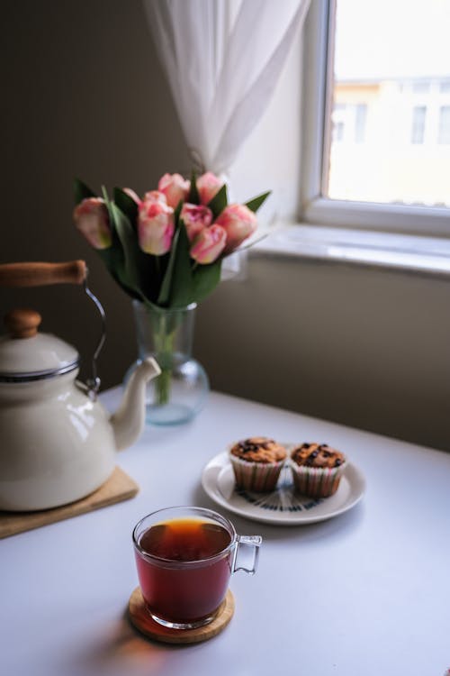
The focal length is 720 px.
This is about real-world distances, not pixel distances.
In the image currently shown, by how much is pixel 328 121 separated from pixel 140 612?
112 centimetres

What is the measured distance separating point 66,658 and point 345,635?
0.88 ft

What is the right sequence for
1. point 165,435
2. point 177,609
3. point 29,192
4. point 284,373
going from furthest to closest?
1. point 29,192
2. point 284,373
3. point 165,435
4. point 177,609

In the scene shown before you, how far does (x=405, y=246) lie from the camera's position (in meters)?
1.36

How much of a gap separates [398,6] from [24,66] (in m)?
0.91

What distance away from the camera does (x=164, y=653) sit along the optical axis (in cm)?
68

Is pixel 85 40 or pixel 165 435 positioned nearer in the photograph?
pixel 165 435

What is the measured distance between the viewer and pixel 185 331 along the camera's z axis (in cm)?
118

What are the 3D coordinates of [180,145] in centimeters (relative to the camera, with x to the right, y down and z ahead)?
(-9, -40, 149)

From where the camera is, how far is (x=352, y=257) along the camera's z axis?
129 cm

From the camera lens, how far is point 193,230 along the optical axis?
106cm

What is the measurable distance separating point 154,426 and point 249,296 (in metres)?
0.41

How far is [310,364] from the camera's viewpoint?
55.6 inches

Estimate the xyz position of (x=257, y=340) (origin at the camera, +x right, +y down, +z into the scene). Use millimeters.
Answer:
(68, 5, 1476)

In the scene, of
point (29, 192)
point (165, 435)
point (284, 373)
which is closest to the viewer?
point (165, 435)

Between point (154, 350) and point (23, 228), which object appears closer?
point (154, 350)

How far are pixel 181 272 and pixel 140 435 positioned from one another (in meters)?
0.25

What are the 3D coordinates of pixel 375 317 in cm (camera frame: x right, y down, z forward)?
(27, -4, 129)

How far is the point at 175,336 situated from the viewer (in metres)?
1.18

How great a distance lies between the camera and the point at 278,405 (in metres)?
1.49

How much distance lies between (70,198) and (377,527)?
48.2 inches

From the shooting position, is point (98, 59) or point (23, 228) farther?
point (23, 228)

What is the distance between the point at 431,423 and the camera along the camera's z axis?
1286 mm
